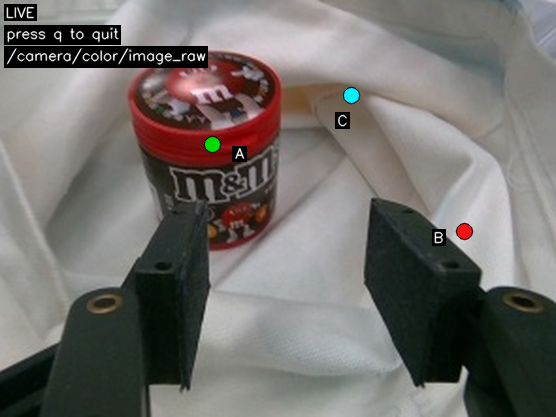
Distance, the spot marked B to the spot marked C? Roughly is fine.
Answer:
11cm
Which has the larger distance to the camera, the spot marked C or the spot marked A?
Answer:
the spot marked C
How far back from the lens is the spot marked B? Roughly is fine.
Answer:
16cm
